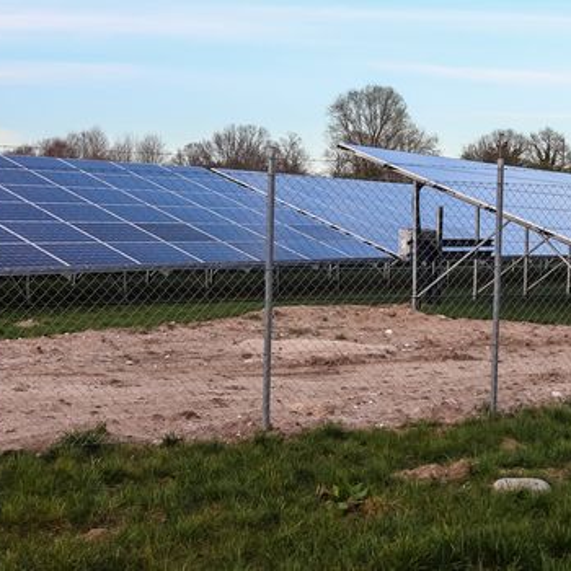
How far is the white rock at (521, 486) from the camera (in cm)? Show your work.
Edge pixels: (491, 485), (551, 487)
Actual size ≈ 34.9 cm
Size in pixels = √((551 − 491)² + (487 − 485)²) = 60 px
Focal length ≈ 1050 px
Depth = focal length × actual size ÷ size in pixels = 1050 × 34.9 ÷ 60 = 610.8 cm
